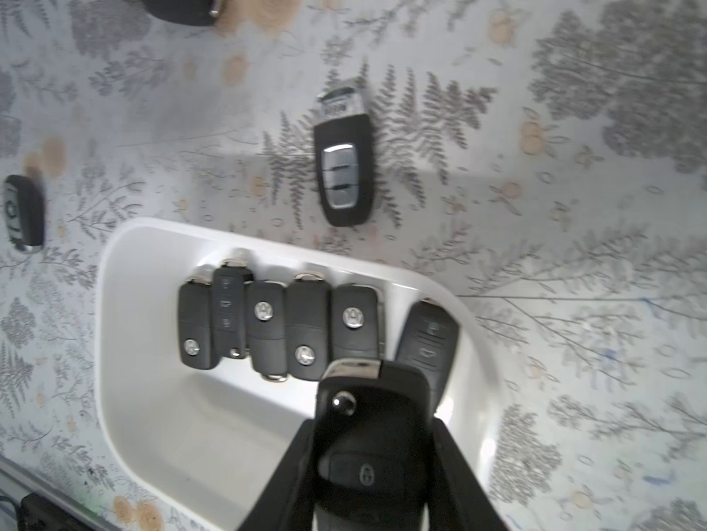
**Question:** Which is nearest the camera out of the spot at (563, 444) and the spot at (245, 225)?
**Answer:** the spot at (563, 444)

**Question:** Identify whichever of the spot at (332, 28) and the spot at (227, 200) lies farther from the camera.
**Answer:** the spot at (227, 200)

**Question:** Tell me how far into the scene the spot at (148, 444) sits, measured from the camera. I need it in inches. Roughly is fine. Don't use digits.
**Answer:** nine inches

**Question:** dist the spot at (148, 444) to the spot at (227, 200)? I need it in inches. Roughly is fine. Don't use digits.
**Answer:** seven inches

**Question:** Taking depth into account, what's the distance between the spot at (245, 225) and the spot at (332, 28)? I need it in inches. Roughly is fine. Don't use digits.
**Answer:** six inches

